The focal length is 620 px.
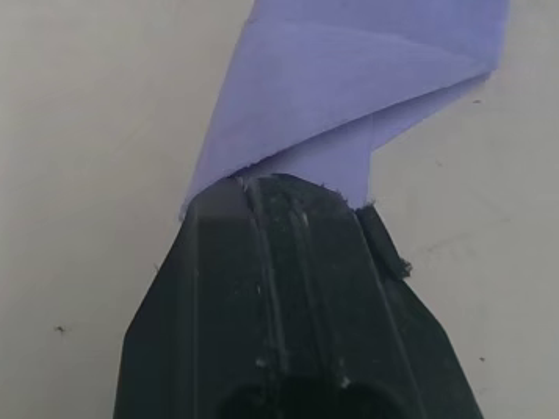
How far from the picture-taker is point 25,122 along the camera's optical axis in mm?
109

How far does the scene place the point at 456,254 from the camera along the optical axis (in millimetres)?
101

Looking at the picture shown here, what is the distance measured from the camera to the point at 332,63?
0.365 feet

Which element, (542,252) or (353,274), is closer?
(353,274)

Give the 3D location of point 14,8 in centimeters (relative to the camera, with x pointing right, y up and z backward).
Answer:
(-5.6, 4.3, -12.2)

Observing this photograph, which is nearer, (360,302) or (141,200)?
(360,302)

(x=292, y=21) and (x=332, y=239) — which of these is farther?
(x=292, y=21)

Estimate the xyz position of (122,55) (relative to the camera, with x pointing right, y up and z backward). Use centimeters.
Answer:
(-3.1, 3.0, -11.7)

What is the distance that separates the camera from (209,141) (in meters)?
0.106

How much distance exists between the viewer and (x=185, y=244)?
7.1cm

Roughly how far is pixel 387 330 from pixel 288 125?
0.166ft

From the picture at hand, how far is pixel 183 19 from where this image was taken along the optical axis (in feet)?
0.392

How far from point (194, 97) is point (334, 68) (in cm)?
2.6

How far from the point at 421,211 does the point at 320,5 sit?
44 millimetres

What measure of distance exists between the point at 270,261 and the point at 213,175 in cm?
3.8

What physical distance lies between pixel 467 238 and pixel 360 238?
0.120 feet

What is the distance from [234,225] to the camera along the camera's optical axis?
7.1 centimetres

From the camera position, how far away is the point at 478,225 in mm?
103

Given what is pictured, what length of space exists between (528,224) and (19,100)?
0.302ft

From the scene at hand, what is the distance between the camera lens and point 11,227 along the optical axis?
9.9 cm

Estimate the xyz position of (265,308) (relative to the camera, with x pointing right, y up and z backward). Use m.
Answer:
(-0.002, -0.010, -0.062)
